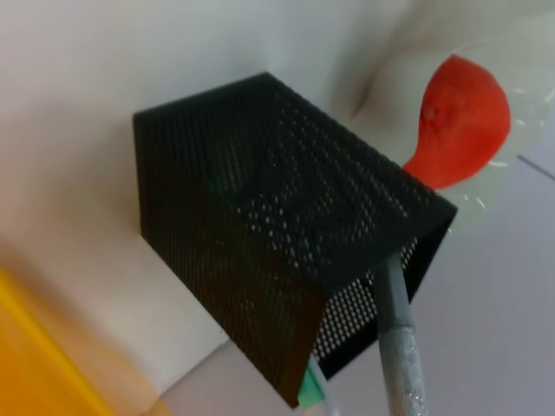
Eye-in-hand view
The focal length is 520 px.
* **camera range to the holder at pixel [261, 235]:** 17 cm
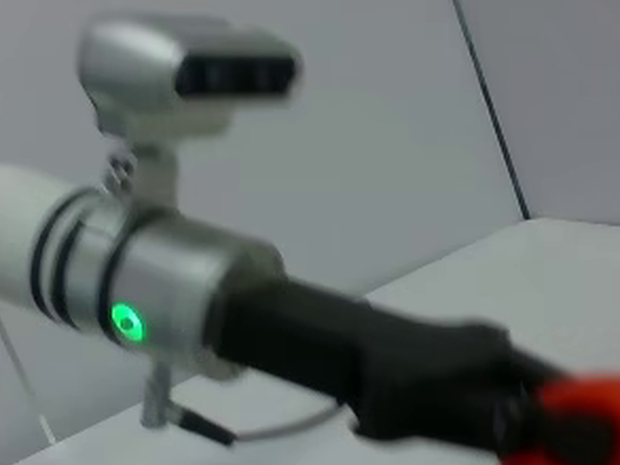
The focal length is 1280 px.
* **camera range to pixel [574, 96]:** 89 cm
